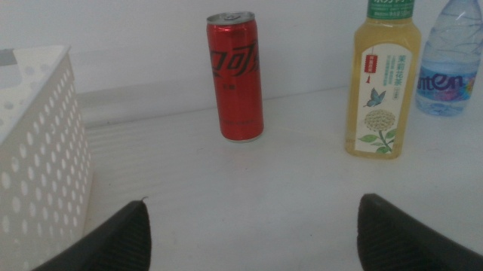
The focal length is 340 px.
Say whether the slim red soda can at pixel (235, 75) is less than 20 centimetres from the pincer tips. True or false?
False
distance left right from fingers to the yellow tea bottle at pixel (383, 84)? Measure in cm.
13.2 centimetres right
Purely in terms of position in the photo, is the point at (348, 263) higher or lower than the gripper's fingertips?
Lower
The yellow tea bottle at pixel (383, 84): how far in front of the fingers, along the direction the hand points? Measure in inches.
8.8 inches
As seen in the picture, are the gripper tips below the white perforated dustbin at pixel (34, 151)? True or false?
True
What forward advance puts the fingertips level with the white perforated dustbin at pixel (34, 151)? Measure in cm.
10.6 centimetres
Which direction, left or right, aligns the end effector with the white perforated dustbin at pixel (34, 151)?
Left
